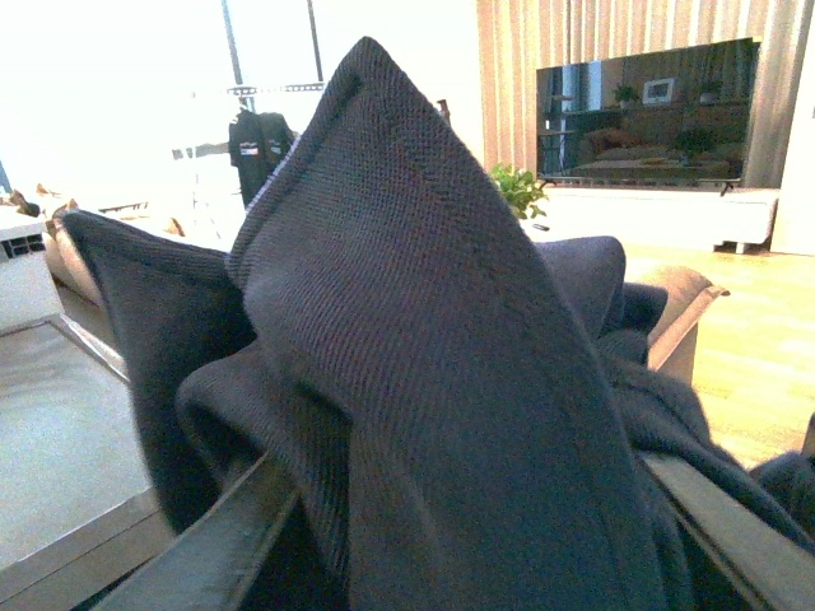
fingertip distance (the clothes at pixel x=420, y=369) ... 41mm
